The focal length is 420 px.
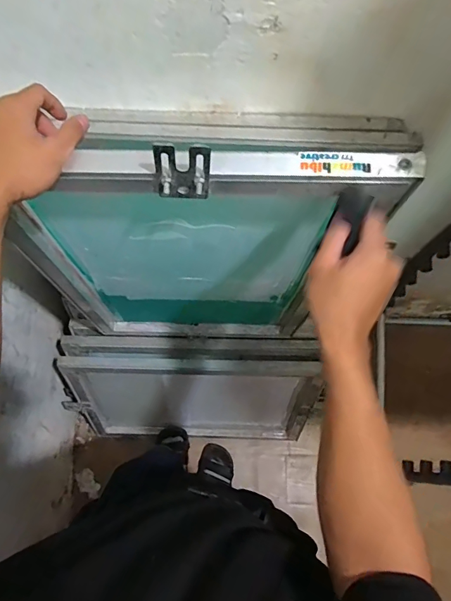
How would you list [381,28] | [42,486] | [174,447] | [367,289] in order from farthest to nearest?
[174,447]
[42,486]
[381,28]
[367,289]

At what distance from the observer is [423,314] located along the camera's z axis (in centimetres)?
147.6

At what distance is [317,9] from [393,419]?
4.086 feet

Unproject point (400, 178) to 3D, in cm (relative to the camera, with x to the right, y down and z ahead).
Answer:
(16.4, -11.4, 42.4)

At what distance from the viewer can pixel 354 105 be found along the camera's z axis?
0.68 metres

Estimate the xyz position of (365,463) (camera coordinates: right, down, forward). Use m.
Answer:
(0.124, 0.146, 0.367)

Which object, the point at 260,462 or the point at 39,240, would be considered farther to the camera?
the point at 260,462

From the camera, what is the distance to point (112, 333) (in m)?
1.03

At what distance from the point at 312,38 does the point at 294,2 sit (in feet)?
0.18

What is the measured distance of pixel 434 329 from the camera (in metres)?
1.47

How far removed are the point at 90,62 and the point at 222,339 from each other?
62.2 centimetres

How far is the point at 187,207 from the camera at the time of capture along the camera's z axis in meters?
0.51

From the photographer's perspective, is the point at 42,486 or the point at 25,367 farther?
the point at 42,486

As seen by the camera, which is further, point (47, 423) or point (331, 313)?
point (47, 423)

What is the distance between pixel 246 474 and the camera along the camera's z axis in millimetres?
1366

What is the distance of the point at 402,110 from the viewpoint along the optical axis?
0.68 m

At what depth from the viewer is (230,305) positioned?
3.283 feet

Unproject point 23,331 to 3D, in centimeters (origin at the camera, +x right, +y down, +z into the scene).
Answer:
(-47.1, 7.4, 95.6)

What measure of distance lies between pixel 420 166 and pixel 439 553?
1.28 metres

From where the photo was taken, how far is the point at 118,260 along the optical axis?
68.3 centimetres

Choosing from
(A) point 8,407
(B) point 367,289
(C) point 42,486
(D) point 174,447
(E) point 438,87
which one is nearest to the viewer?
(B) point 367,289

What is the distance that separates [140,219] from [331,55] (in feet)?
1.10

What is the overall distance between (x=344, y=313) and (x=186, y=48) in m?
0.42
